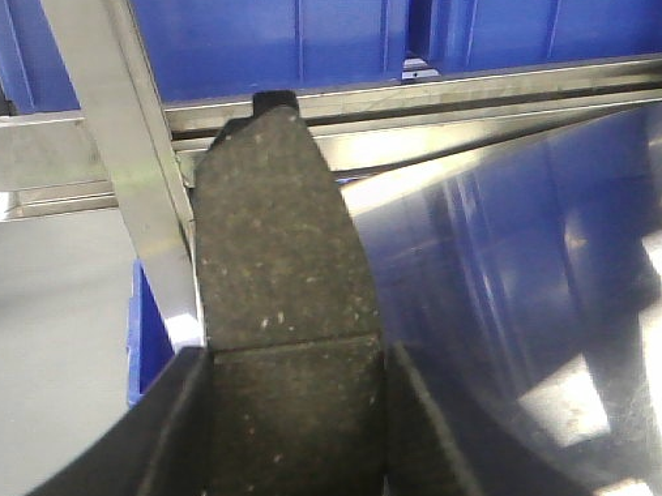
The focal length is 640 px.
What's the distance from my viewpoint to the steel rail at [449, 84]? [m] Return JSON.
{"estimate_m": 0.675}

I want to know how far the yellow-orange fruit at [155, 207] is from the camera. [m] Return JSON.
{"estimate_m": null}

